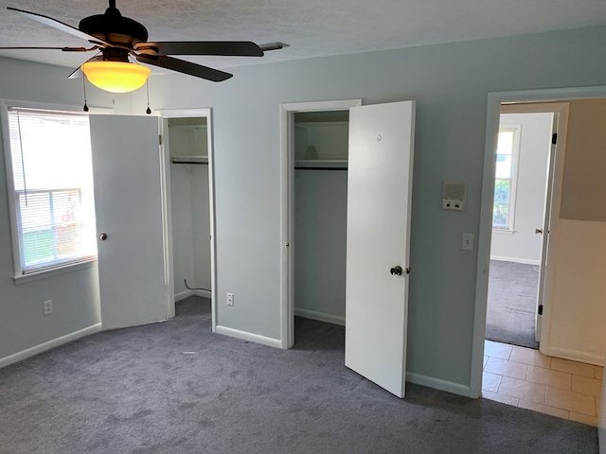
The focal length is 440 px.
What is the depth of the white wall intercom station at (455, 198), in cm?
299.0
